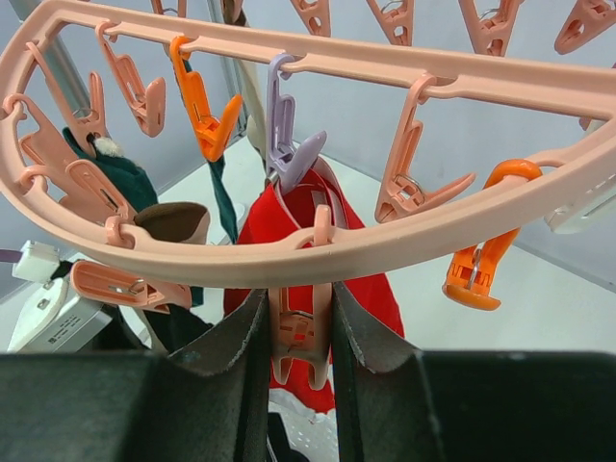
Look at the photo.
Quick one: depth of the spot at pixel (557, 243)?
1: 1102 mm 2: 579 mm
2
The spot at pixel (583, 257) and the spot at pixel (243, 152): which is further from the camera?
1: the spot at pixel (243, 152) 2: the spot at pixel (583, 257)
1
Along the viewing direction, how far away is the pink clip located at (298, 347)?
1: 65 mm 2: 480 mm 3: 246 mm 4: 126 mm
4
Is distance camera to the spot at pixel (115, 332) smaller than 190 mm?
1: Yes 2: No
2
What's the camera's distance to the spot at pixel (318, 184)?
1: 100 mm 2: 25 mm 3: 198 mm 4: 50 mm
3
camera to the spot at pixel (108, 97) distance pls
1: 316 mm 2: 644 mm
2
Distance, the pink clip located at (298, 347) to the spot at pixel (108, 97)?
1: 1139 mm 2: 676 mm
2
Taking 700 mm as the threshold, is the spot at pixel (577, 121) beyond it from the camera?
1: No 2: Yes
1
